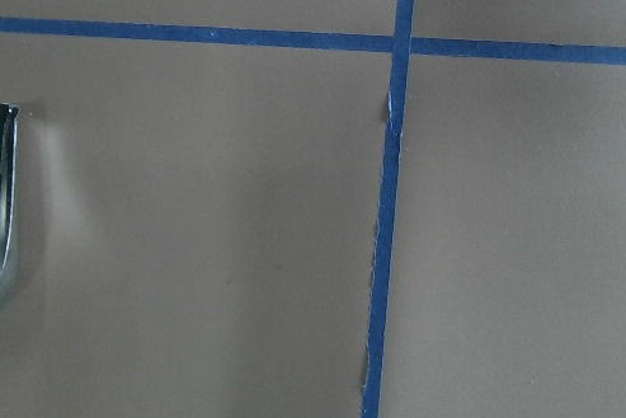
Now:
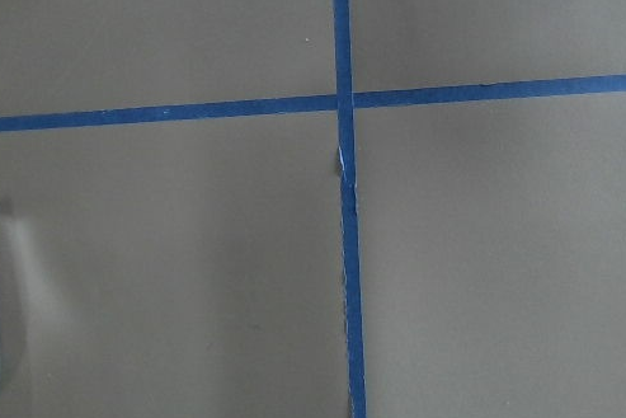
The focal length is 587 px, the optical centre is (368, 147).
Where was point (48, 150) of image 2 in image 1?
[89, 59]
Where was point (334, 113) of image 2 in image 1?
[388, 56]
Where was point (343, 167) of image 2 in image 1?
[391, 113]
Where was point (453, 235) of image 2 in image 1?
[498, 200]
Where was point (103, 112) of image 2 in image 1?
[148, 26]
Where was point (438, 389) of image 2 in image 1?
[460, 357]
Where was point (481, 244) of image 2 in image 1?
[527, 213]
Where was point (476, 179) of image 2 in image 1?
[531, 144]
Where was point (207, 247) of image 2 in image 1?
[239, 178]
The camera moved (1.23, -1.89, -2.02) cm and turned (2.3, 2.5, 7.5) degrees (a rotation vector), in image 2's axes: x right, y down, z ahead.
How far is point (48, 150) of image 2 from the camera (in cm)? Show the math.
Same point in image 1: (89, 59)
Lens distortion: small
With the camera's turn undone = (89, 59) rotated by (-2.3, -2.5, -7.5) degrees = (50, 121)
Disparity in y = 121 - 150 = -29 px
Pixels from centre = 121 - 147 = -26 px
Depth = (focal length · move down - pixels from centre · move ahead) / disparity = (587 · (-1.89) - (-26) · (-2.02)) / (-29) = (-1109.43 - 52.52) / (-29) = -1161.95 / (-29) = 40.1 cm
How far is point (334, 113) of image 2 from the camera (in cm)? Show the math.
Same point in image 1: (388, 56)
Lens distortion: small
With the camera's turn undone = (388, 56) rotated by (-2.3, -2.5, -7.5) degrees = (352, 80)
Disparity in y = 80 - 113 = -33 px
Pixels from centre = 80 - 147 = -67 px
Depth = (focal length · move down - pixels from centre · move ahead) / disparity = (587 · (-1.89) - (-67) · (-2.02)) / (-33) = (-1109.43 - 135.34) / (-33) = -1244.77 / (-33) = 37.7 cm
